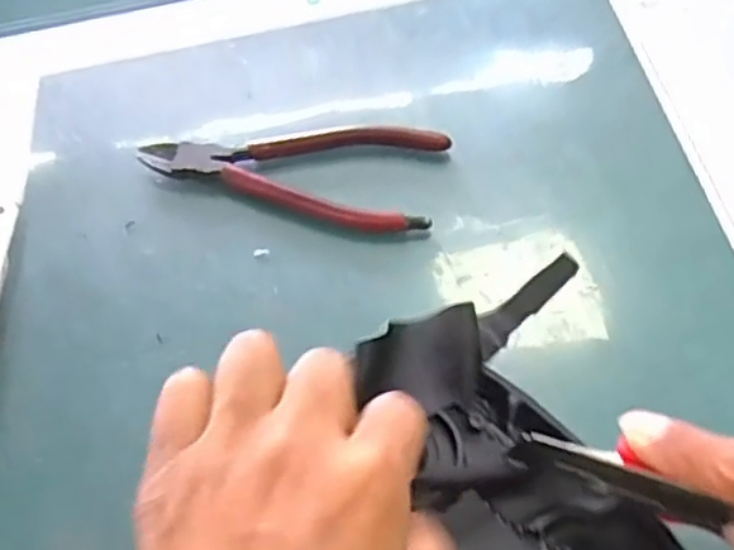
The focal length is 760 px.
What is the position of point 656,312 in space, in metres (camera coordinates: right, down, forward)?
(0.132, 0.018, 0.350)

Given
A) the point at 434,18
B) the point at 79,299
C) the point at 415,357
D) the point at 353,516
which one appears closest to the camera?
the point at 353,516

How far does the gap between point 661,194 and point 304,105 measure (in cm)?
19.3

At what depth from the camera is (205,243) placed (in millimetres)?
380

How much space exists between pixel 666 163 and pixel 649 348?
10.8 cm

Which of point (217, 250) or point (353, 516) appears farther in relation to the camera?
point (217, 250)

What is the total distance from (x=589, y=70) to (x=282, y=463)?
32.4 centimetres

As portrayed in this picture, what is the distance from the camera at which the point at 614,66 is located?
1.421 ft

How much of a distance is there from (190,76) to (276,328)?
0.594ft

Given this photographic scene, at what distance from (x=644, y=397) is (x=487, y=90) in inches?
7.43

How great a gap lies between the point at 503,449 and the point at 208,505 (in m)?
0.13

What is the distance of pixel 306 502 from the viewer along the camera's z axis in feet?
0.58

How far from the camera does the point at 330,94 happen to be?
0.43m

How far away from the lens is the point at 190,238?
0.38 m

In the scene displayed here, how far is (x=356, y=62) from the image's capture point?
1.450 ft

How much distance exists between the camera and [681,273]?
0.36m

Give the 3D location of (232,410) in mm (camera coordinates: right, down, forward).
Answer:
(-37, 37, 203)

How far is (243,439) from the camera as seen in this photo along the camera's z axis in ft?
0.64

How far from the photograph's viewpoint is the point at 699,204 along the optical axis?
0.38 m

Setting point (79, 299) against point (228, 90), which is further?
point (228, 90)

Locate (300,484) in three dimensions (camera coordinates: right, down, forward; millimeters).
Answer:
(-16, 51, 180)

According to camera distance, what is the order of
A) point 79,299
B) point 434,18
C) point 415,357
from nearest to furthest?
point 415,357
point 79,299
point 434,18
